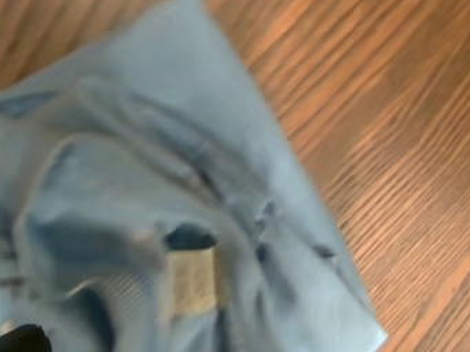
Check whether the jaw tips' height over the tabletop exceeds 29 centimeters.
no
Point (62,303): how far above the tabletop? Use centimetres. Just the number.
4.9
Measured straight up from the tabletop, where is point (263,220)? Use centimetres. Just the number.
1.6
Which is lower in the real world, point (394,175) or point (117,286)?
point (394,175)
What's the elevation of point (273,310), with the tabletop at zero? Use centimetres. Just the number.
2.6
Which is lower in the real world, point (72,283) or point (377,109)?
point (377,109)
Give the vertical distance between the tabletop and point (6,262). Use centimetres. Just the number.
4.2
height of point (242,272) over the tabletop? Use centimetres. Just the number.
2.8
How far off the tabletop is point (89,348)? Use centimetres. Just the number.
5.2
